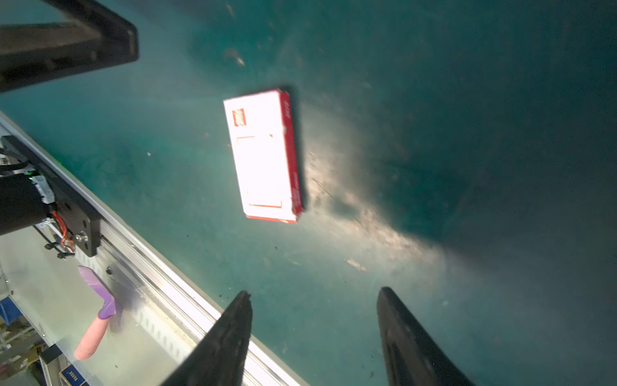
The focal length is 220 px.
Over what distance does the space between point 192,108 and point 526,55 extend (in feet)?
0.602

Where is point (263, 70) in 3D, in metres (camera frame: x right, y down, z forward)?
(-0.027, -0.058, 0.127)

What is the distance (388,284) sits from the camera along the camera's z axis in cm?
12.9

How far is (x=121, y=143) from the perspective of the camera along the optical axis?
0.203 m

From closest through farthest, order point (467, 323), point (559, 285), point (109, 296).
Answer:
point (559, 285)
point (467, 323)
point (109, 296)

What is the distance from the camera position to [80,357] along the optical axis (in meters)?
0.317

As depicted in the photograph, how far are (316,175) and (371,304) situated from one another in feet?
0.277

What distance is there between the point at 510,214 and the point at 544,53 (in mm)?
61

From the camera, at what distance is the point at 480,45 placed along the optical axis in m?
0.087

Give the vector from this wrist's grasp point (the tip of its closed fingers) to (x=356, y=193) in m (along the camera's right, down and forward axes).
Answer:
(0.027, -0.042, 0.029)

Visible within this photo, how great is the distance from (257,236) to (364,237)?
0.262ft

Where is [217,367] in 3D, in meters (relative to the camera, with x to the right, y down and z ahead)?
(-0.031, 0.058, 0.071)

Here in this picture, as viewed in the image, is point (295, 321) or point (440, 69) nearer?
point (440, 69)

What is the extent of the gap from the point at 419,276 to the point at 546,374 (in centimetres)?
7.0

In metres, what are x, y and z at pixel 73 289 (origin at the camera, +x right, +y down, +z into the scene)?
(-0.384, 0.170, 0.351)

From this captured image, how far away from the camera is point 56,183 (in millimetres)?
262

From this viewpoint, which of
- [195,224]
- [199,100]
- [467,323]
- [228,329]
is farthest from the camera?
[195,224]

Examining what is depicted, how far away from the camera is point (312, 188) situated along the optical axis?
0.133 m

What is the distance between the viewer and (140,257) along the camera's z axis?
24.2 cm

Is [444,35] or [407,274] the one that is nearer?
[444,35]

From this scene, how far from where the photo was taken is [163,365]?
0.938 ft

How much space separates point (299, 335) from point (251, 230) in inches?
3.49

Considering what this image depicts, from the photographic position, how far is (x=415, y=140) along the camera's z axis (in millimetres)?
105

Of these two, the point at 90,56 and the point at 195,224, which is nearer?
the point at 90,56

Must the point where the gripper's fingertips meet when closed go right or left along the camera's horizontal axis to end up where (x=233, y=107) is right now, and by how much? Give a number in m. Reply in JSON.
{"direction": "left", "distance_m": 0.045}

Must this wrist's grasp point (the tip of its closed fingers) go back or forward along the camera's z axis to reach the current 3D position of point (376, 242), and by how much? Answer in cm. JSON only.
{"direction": "forward", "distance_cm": 3.2}

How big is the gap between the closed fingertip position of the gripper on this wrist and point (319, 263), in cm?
5.2
